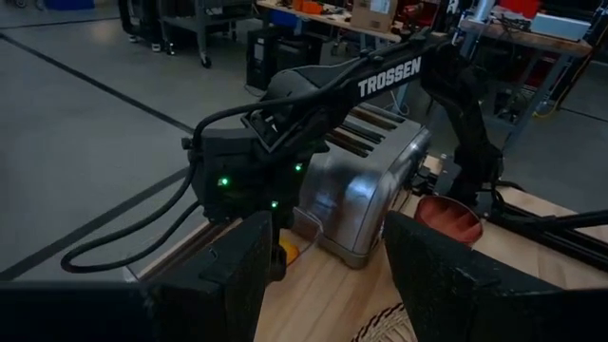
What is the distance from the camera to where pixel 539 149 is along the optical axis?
285.9cm

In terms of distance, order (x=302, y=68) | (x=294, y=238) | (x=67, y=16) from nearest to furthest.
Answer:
(x=302, y=68)
(x=294, y=238)
(x=67, y=16)

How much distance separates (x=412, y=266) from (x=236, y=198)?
279 mm

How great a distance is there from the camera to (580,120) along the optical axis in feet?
11.82

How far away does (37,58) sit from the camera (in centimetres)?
321.2

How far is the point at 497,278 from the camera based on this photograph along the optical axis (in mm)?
61

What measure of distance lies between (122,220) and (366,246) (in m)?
1.62

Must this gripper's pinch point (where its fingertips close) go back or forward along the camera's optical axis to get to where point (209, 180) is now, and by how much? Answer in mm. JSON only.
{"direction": "forward", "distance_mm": 200}

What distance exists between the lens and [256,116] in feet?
1.07

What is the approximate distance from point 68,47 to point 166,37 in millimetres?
1129

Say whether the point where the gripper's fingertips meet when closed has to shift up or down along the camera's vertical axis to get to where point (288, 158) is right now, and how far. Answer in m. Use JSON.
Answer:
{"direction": "up", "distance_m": 0.036}

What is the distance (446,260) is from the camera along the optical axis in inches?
2.75

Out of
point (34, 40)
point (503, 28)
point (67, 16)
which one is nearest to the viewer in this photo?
point (503, 28)

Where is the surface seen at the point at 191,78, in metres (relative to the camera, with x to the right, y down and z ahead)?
(-1.217, -1.014, 3.256)

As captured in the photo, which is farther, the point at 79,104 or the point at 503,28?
the point at 79,104

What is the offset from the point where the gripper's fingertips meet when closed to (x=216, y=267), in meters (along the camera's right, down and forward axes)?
(-0.029, 0.001, -0.045)

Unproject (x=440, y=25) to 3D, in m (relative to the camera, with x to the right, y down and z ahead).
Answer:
(1.167, -1.291, 2.650)

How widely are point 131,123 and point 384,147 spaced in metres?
2.49

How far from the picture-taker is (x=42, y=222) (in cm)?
160.1

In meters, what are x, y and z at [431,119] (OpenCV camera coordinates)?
(1.231, -0.534, 2.999)

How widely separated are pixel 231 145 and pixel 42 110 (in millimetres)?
2977

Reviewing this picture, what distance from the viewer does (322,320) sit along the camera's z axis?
17.41 inches

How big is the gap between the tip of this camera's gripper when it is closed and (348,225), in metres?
0.39

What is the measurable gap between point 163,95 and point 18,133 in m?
1.11

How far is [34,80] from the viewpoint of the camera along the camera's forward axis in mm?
2817

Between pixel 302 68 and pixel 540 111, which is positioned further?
pixel 540 111
